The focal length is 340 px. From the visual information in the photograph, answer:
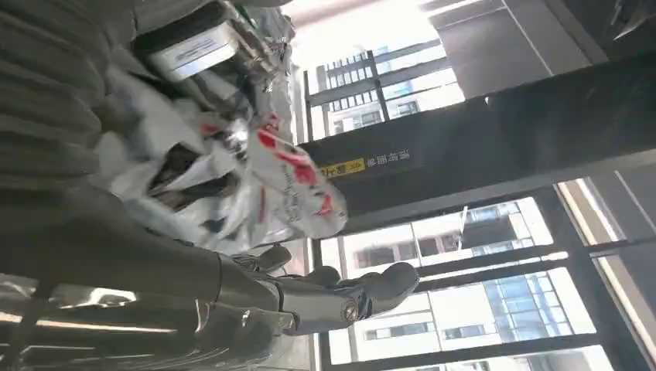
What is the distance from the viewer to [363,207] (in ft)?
1.31

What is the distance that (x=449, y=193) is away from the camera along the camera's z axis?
38.3 cm

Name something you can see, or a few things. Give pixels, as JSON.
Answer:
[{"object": "parcel", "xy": [264, 178]}]

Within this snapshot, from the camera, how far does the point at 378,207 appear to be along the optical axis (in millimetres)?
397
